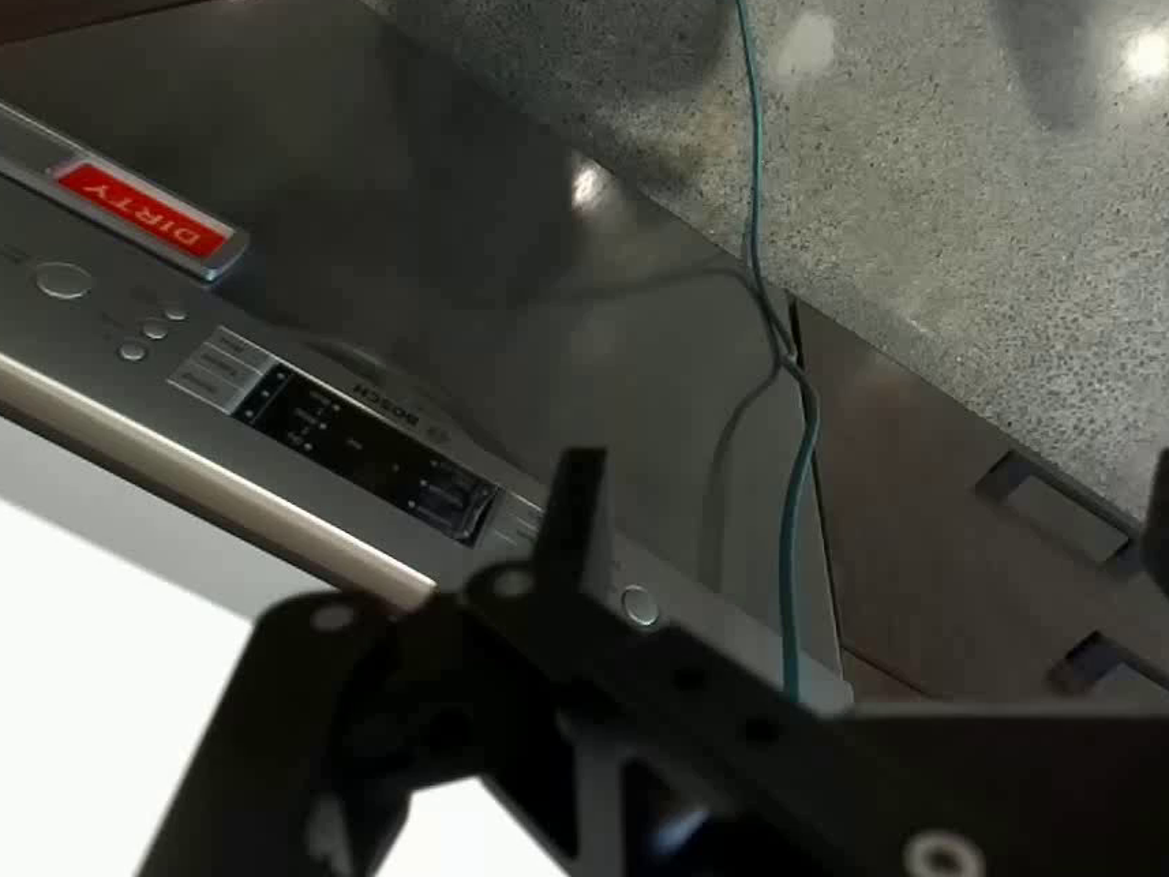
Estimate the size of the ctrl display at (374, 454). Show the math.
Actual size ≈ 11.8 cm
Endpoints: (255, 388), (483, 515)
Size in pixels = √((483 - 255)² + (515 - 388)²) = 261 px
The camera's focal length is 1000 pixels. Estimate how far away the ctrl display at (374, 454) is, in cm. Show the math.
Distance from the camera = focal length · actual size / size in pixels = 1000 · 11.8 / 261 = 45.2 cm
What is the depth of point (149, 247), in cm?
49.1
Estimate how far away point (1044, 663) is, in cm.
77.9
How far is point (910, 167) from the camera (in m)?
1.145
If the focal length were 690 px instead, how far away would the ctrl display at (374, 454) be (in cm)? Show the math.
Distance from the camera = focal length · actual size / size in pixels = 690 · 11.8 / 261 = 31.2 cm
